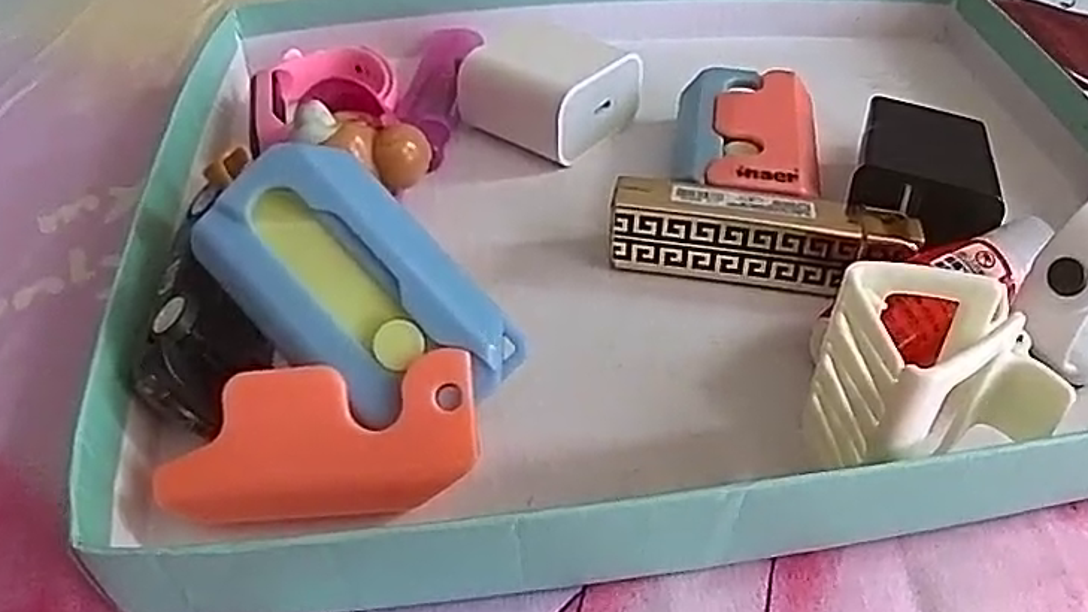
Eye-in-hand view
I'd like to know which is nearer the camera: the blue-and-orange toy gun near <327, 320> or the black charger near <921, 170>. the blue-and-orange toy gun
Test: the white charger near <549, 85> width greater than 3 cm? yep
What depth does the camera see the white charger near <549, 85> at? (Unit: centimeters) ~25.6 cm
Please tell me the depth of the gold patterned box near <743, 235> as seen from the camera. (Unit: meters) ~0.227 m
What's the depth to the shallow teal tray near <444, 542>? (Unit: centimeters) ~15.9 cm
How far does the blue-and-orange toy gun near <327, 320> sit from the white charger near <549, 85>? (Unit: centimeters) ~11.5 cm
